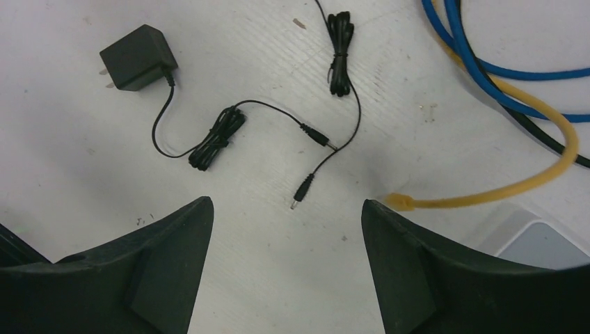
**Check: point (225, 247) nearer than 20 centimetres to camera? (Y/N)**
N

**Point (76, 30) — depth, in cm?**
27.4

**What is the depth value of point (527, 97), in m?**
0.206

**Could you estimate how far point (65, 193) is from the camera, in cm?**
30.8

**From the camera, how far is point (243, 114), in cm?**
25.7

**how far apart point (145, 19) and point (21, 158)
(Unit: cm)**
19.9

